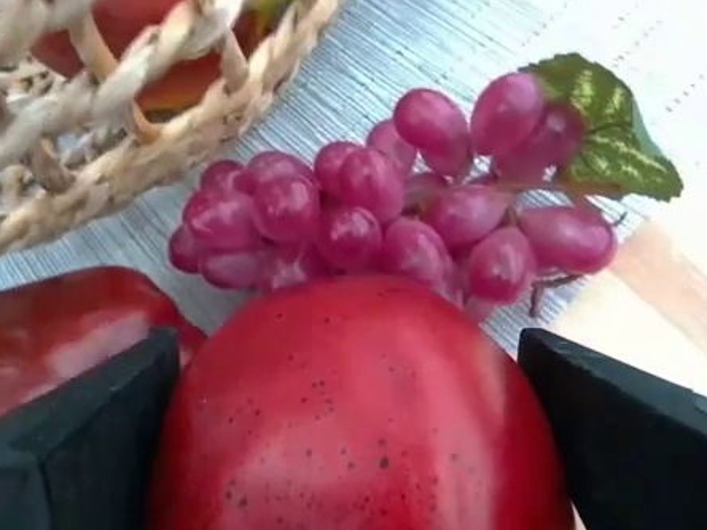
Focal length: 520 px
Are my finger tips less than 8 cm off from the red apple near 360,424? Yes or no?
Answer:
yes
